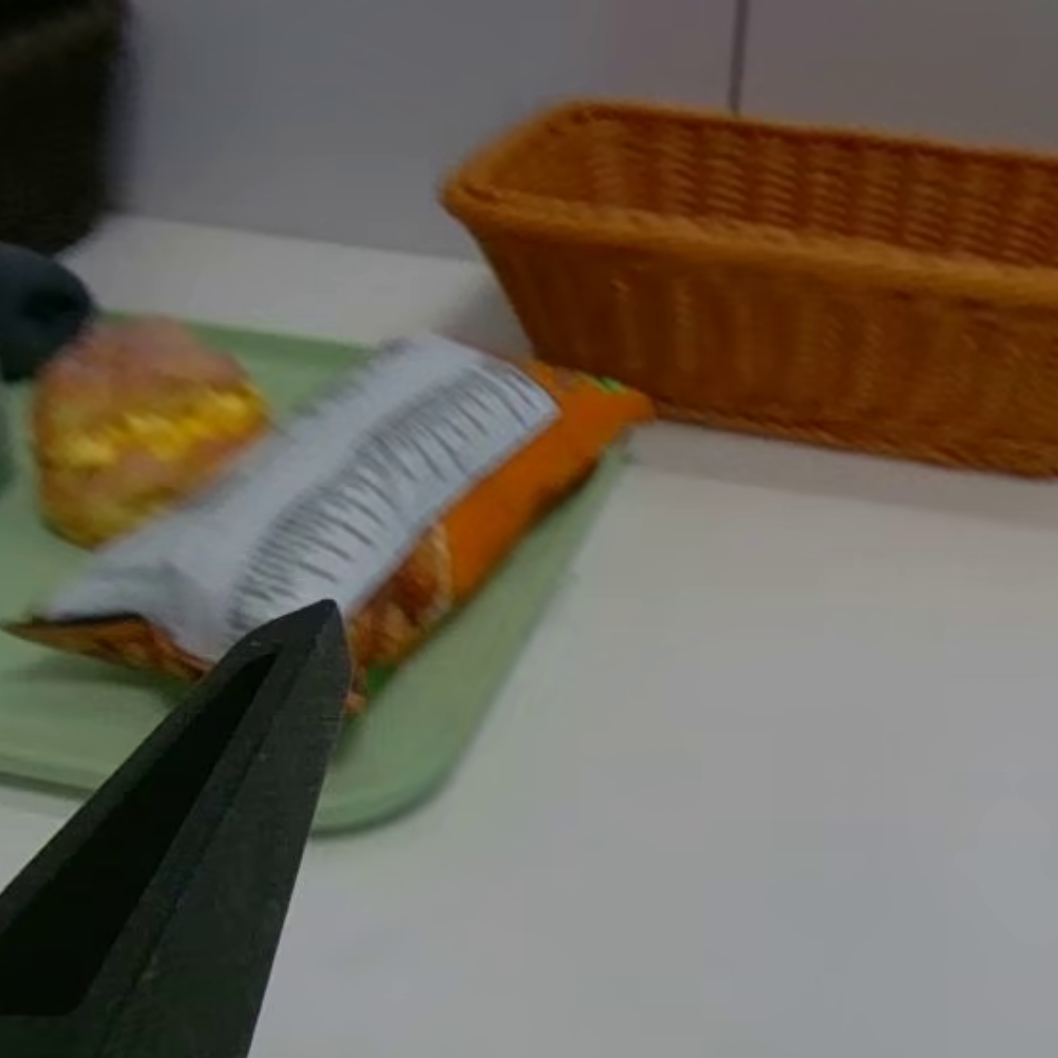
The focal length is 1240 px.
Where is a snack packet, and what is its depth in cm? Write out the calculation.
Location: (385, 497)
Edges: (270, 433), (420, 644)
Size in the image = √((420 - 270)² + (644 - 433)²) = 259 px
True size ≈ 7.3 cm
Depth = focal length × true size / size in the image = 1240 × 7.3 / 259 = 34.9 cm
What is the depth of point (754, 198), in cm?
58.3
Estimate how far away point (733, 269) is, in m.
0.441
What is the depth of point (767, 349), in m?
0.470
